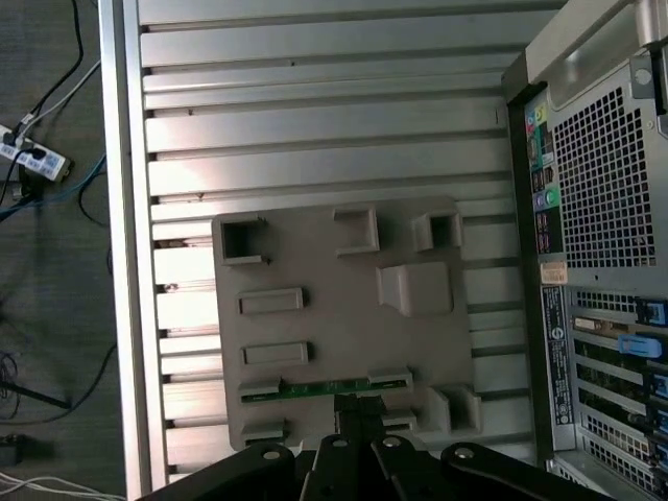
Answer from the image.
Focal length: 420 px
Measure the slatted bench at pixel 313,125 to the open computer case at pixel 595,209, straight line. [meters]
~0.236 meters
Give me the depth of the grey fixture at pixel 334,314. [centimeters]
~36.2 centimeters
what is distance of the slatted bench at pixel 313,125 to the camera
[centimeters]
~37.7 centimeters
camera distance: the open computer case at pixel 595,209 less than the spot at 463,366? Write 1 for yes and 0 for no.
1
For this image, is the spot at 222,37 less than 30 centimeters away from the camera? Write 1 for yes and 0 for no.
0
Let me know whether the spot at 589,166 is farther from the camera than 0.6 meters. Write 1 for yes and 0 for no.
0
